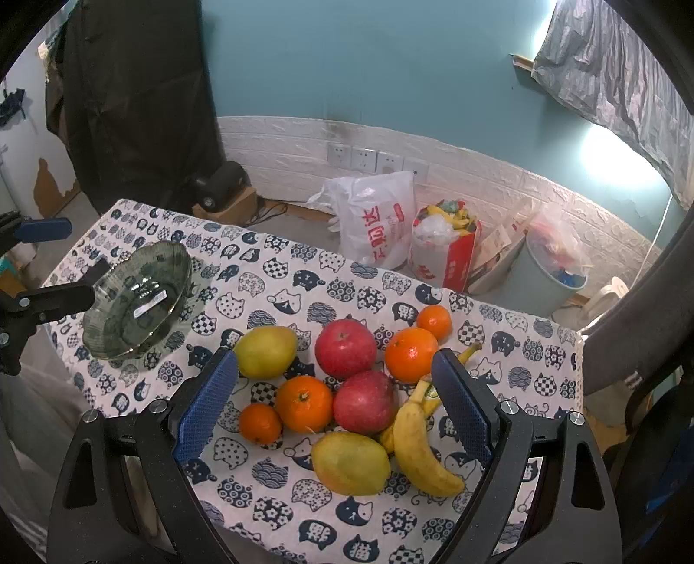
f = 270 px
Of the tablecloth at <304, 278> and pixel <238, 172>, the one sitting further away is pixel <238, 172>.
Looking through the camera, the bowl at <137, 300> is about 38.7 centimeters away.
Between pixel <368, 509> and pixel <355, 206>, the nearer to the camera turns out to be pixel <368, 509>.
Pixel <444, 291> sits deeper in the scene than pixel <245, 450>, by 11.8 centimeters.
